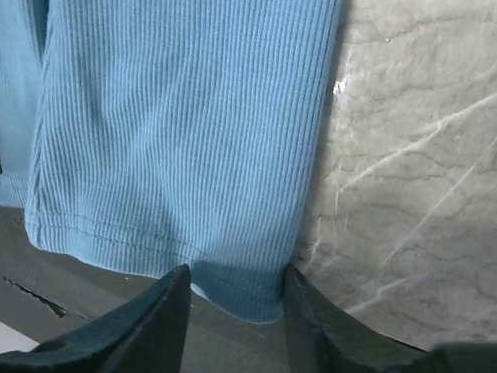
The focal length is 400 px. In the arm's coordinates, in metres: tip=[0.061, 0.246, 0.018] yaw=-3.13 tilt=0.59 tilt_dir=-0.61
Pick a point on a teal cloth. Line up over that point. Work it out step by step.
Teal cloth: at (149, 117)
Where the gripper would land: (235, 276)
Error right in the image ≈ -0.029 m
Error up in the image ≈ 0.057 m
Image right, in the arm's axes = (cos(yaw), sin(yaw)) = (cos(-3.13), sin(-3.13)) = (-1.000, -0.012)
Image up, in the arm's axes = (-sin(yaw), cos(yaw)) = (0.012, -1.000)
Move = error right · image right + error up · image up = -0.029 · (-1.000, -0.012) + 0.057 · (0.012, -1.000) = (0.030, -0.057) m
Target = tip + move = (0.061, 0.246) + (0.030, -0.057) = (0.091, 0.189) m
Distance to move = √(0.030² + (-0.057)²) = 0.064 m
Lined up to begin with (within 0.02 m)? 0.064 ≥ 0.02, so no
